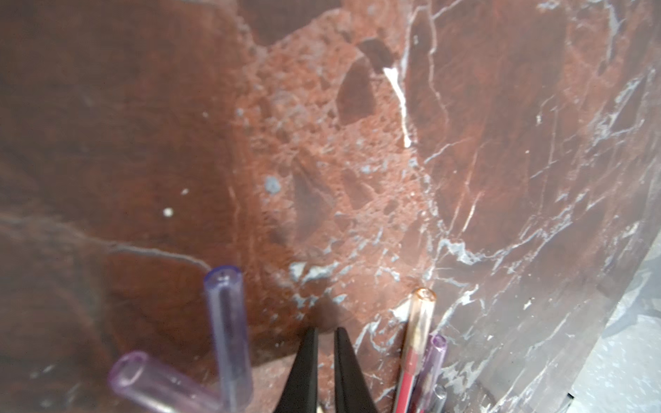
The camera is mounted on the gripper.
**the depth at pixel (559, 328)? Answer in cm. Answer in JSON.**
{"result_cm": 28.7}

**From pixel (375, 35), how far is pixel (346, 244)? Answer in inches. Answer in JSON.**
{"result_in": 2.5}

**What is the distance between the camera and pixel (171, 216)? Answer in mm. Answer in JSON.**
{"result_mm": 60}

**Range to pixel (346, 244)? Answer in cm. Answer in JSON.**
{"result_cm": 9.0}

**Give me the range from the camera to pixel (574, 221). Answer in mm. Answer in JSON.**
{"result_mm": 198}

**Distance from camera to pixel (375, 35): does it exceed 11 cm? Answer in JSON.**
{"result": false}

